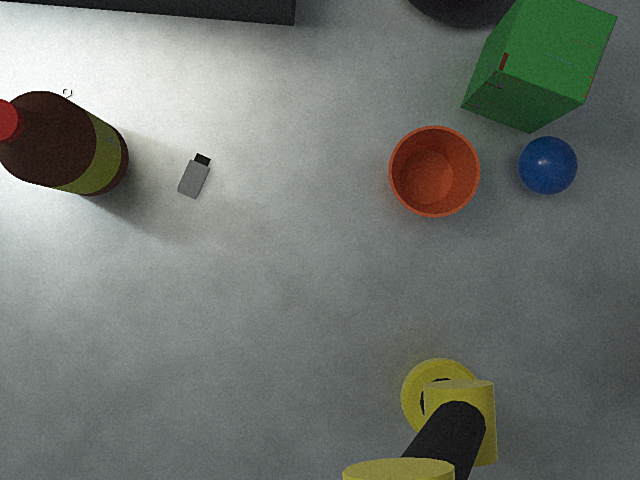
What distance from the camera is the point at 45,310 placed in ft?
3.402

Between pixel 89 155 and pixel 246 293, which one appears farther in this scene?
pixel 246 293

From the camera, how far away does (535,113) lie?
0.929m

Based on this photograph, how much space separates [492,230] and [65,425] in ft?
1.510

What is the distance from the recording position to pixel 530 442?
3.397 feet

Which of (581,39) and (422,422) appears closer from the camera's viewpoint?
(581,39)

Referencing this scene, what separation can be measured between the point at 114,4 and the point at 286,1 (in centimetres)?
18.2

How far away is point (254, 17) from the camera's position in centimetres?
101.6

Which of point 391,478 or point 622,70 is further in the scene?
point 622,70

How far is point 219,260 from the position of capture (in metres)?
1.038

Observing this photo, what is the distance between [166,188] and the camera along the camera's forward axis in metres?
1.038

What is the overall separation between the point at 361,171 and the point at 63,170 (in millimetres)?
313

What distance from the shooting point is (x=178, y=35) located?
1.040 meters

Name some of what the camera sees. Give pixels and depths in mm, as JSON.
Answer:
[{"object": "cup", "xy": [434, 171], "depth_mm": 1034}, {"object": "box", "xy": [538, 63], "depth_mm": 823}]

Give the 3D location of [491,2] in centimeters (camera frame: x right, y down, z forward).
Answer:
(16.7, -23.1, 102.9)

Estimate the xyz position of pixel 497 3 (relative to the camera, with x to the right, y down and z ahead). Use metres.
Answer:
(0.173, -0.230, 1.028)

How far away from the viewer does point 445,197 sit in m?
1.029
